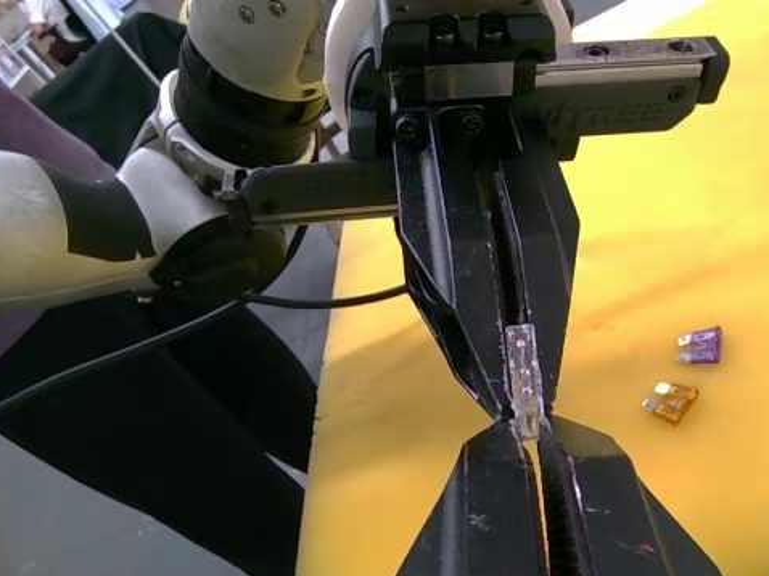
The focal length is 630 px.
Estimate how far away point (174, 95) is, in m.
0.260
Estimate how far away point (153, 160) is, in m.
0.273
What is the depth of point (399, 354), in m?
0.364
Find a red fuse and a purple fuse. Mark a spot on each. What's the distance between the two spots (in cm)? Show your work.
Red fuse: at (674, 398), depth ≈ 25.7 cm
Purple fuse: at (703, 346), depth ≈ 26.5 cm
Gap across the image ≈ 2.6 cm
Depth gap = 26.5 - 25.7 = 0.8 cm
Straight-line distance = √(gap across the image² + depth gap²) = √(2.6² + 0.8²) = 2.7 cm
